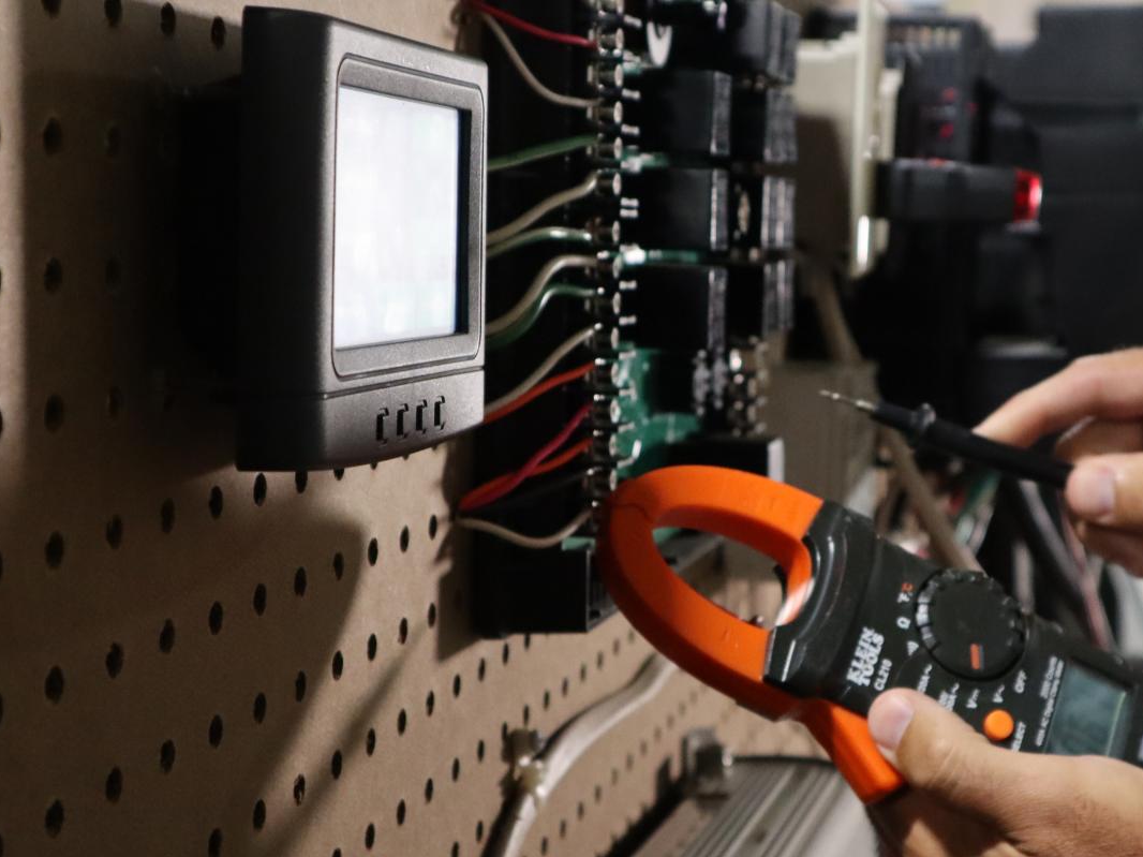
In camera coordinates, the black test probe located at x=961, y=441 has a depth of 27.3 inches.
